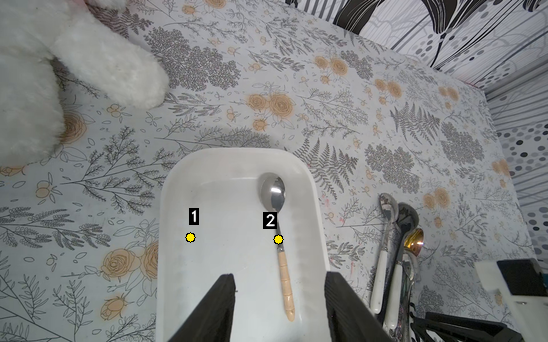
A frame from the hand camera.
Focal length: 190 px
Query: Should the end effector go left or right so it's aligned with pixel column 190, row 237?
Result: left
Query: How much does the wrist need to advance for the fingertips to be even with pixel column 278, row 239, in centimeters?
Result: 12.9 centimeters
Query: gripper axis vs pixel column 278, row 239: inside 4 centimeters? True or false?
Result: false
